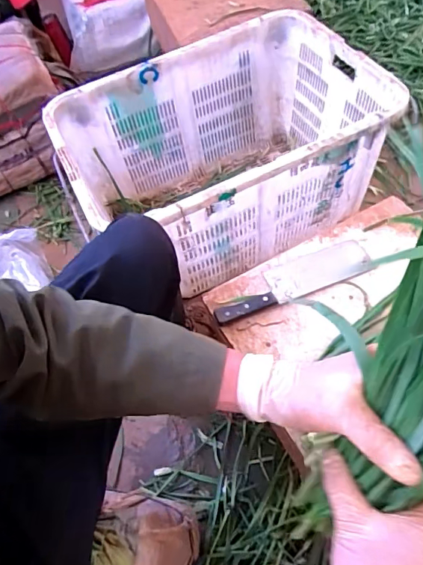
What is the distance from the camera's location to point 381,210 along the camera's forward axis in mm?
783

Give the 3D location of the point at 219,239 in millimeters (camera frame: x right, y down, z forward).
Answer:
(17, -93, 953)

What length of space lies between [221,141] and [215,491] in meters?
0.97

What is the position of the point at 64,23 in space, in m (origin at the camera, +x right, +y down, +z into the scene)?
(-0.600, -1.057, 1.791)

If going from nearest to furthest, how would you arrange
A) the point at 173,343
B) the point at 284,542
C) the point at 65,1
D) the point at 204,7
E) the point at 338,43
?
1. the point at 173,343
2. the point at 284,542
3. the point at 338,43
4. the point at 204,7
5. the point at 65,1

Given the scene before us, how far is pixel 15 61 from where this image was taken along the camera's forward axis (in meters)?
1.30

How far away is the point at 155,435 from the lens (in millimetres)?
950

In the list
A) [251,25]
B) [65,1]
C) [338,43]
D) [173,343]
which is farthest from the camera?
[65,1]

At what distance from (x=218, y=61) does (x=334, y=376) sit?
1023 millimetres

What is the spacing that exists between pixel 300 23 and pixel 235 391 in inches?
43.26

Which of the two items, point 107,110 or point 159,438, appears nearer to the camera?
point 159,438

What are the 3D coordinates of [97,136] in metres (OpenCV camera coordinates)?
(-0.297, -0.380, 1.140)

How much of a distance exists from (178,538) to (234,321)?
331 millimetres

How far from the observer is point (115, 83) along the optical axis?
1.06 meters

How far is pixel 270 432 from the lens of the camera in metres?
0.90

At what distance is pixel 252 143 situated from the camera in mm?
1379

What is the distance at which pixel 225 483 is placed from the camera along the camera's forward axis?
0.86 meters

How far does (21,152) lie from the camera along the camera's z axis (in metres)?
1.40

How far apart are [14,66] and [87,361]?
124.7 cm

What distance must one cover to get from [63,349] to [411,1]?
74.54 inches

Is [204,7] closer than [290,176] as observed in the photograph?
No

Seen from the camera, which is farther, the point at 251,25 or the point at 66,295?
the point at 251,25

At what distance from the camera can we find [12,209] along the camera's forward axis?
4.716ft
